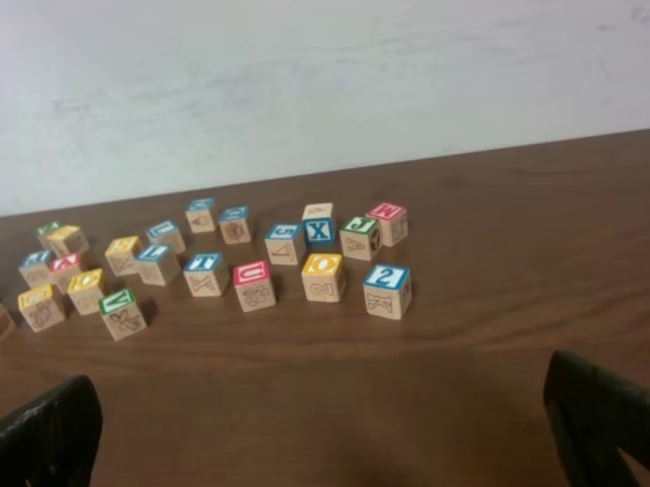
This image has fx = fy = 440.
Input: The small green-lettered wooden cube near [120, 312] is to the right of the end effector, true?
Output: no
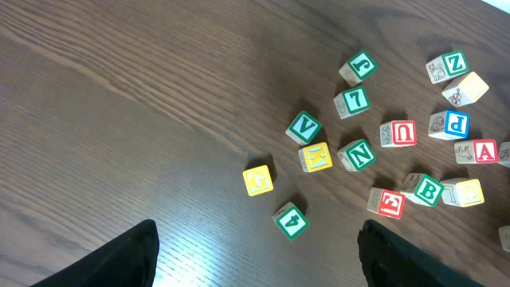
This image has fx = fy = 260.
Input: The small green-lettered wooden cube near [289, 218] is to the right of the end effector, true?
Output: yes
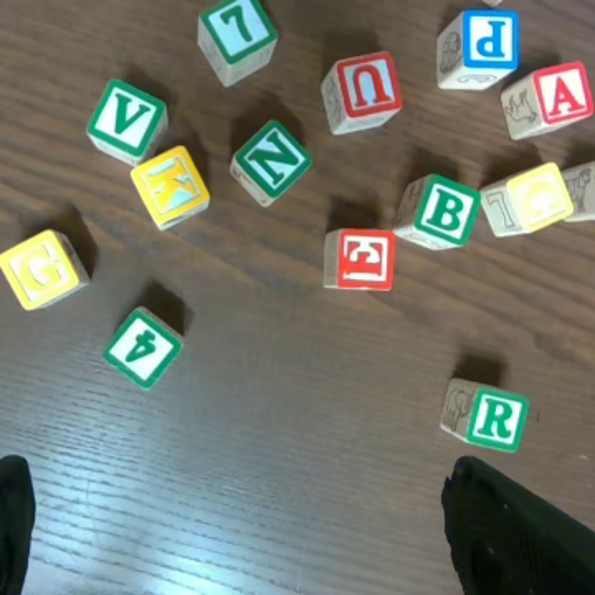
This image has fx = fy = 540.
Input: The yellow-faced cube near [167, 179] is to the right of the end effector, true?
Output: no
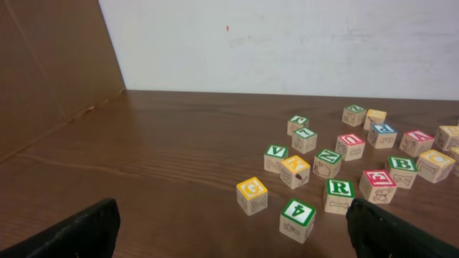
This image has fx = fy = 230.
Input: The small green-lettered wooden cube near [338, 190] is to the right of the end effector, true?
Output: yes
